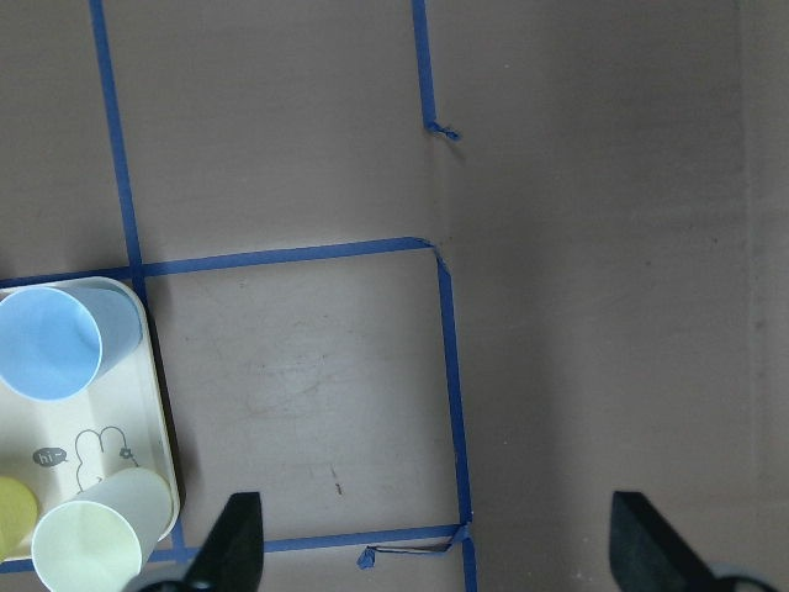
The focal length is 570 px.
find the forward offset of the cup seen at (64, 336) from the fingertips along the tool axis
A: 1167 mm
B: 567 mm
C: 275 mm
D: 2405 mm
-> C
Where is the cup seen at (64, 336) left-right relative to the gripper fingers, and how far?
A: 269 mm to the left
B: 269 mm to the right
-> A
